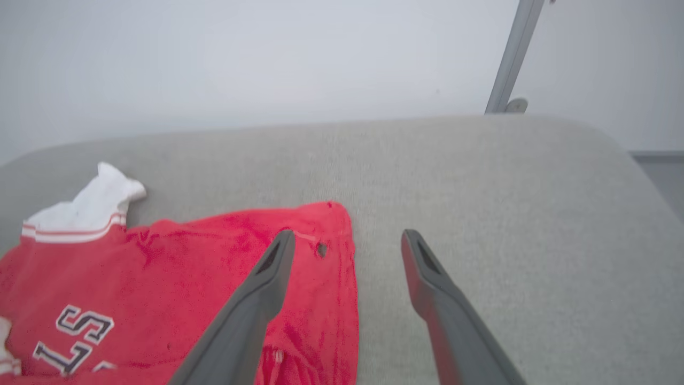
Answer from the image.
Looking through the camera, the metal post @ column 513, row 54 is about 47.7 centimetres away.
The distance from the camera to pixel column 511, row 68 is 49.8 centimetres.
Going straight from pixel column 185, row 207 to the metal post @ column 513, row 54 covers 60.0 centimetres.
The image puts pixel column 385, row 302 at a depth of 22.2 centimetres.
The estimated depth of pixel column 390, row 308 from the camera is 21.9 centimetres.
